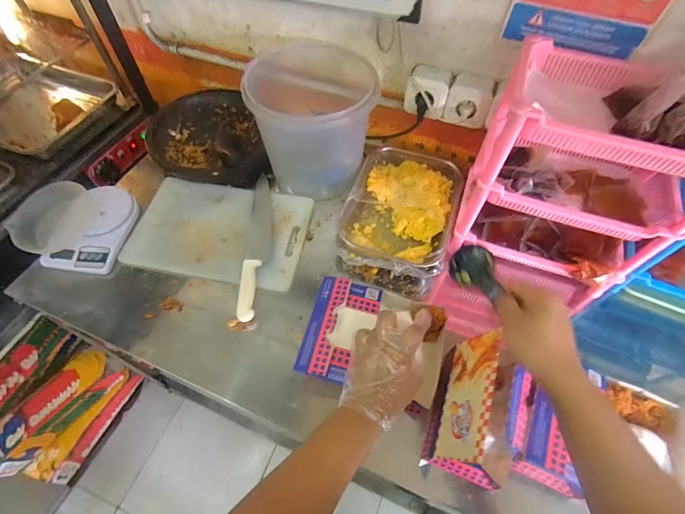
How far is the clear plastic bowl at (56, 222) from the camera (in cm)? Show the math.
Opposite edges: (20, 250), (84, 187)
Real size parallel to the image plane ≈ 18.1 cm
Size in pixels = √((84 - 20)² + (250 - 187)²) = 90 px
Focal length ≈ 360 px
Depth = focal length · real size / size in pixels = 360 · 18.1 / 90 = 72.4 cm
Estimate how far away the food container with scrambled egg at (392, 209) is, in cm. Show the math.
Opposite edges: (414, 152), (385, 268)
Real size parallel to the image plane ≈ 25.5 cm
Size in pixels = √((414 - 385)² + (268 - 152)²) = 120 px
Depth = focal length · real size / size in pixels = 360 · 25.5 / 120 = 76.5 cm
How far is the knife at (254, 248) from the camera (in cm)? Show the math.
Opposite edges: (267, 179), (244, 323)
Real size parallel to the image plane ≈ 29.9 cm
Size in pixels = √((267 - 244)² + (323 - 179)²) = 146 px
Depth = focal length · real size / size in pixels = 360 · 29.9 / 146 = 73.7 cm
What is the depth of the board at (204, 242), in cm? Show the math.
Opposite edges: (138, 221), (302, 249)
Real size parallel to the image plane ≈ 35.2 cm
Size in pixels = √((302 - 138)² + (249 - 221)²) = 166 px
Depth = focal length · real size / size in pixels = 360 · 35.2 / 166 = 76.3 cm
